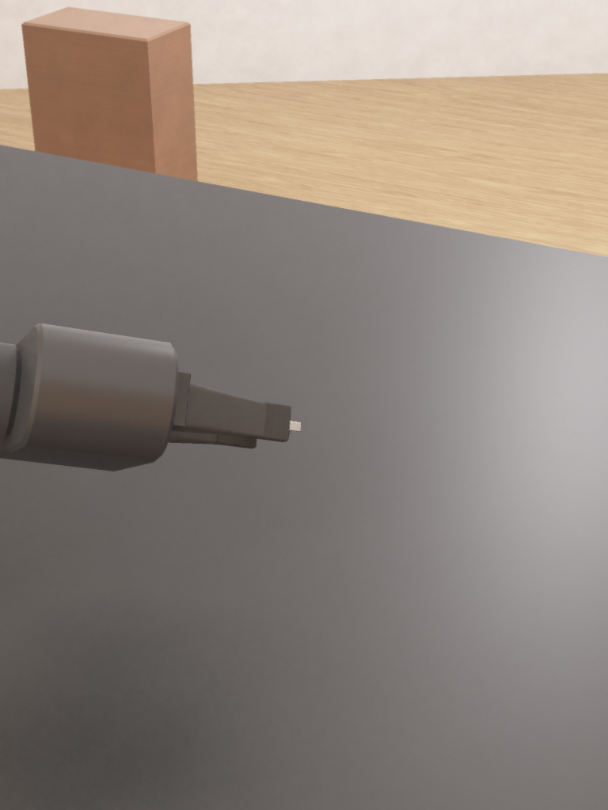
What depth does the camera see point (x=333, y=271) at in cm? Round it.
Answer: 106 centimeters
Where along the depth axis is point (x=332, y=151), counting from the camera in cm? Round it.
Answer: 332 centimeters
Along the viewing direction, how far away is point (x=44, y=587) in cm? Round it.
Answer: 70 centimeters
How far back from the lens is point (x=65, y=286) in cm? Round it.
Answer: 103 centimeters
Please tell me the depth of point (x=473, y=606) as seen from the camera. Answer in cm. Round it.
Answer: 69 centimeters
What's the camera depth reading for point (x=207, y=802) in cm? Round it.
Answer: 57 centimeters
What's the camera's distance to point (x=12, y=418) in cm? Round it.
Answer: 60 centimeters
